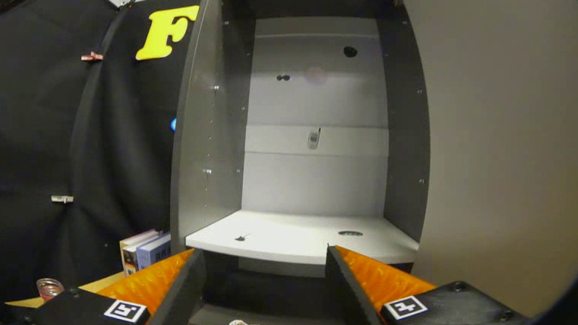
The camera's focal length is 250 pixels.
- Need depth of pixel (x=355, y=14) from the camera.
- Roughly 0.546m
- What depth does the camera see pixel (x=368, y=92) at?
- Roughly 0.562m
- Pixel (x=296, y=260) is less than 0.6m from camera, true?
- Yep
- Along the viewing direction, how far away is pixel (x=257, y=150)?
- Roughly 0.588m
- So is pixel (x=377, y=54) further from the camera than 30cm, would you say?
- Yep
